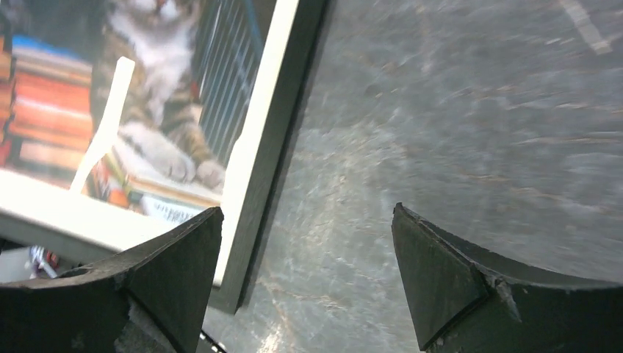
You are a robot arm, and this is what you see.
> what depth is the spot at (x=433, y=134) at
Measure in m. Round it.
Estimated at 0.24 meters.
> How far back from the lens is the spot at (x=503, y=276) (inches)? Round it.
3 inches from the camera.
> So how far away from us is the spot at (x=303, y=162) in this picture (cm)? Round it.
Around 29 centimeters.
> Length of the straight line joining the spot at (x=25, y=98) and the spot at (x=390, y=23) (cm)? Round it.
~35 centimeters
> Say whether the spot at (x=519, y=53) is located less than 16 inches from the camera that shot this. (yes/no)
Yes
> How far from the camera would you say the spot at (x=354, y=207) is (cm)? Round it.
27 centimeters from the camera.
